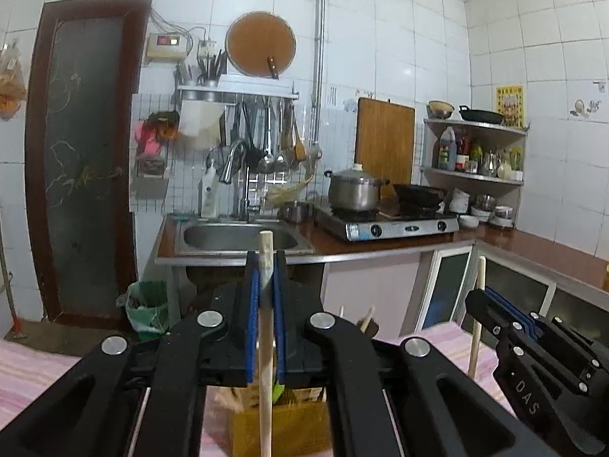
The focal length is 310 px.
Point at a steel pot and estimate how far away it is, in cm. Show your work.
Position in the image: (354, 190)
Edge pixels: (328, 193), (388, 182)
Span in the image = √((388 − 328)² + (193 − 182)²) = 61 px
True span ≈ 27.7 cm
Distance = focal length × true span / span in the image = 310 × 27.7 / 61 = 140.8 cm
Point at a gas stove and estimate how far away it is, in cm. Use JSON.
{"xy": [376, 226], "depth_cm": 122.8}
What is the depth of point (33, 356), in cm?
36.5
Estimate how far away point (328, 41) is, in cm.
158.0
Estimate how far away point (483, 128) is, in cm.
154.3
